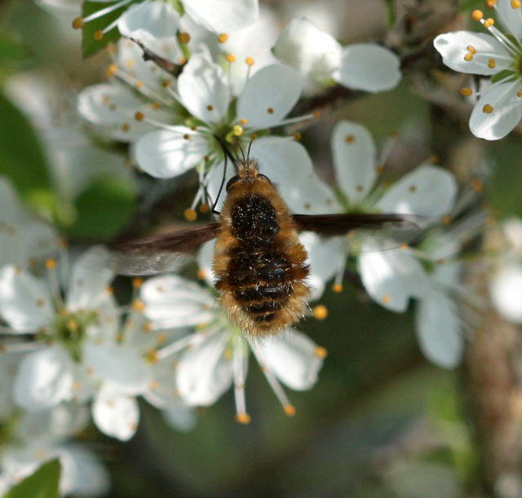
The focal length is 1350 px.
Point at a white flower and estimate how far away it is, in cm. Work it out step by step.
Pixel: (223, 347)
Endpoints: (142, 298), (308, 388)
Size in pixels = sqrt((308 - 142)^2 + (388 - 298)^2) = 189 px
Physical size ≈ 1.6 cm
Distance from the camera = focal length * physical size / size in pixels = 1350 * 1.6 / 189 = 11.4 cm
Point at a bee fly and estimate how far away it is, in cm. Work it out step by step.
Pixel: (250, 249)
Endpoints: (111, 262), (409, 222)
Size in pixels = sqrt((409 - 111)^2 + (262 - 222)^2) = 301 px
Physical size ≈ 2.2 cm
Distance from the camera = focal length * physical size / size in pixels = 1350 * 2.2 / 301 = 9.9 cm
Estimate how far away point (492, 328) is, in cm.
14.2
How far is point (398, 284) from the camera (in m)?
0.112
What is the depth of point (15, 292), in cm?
11.2
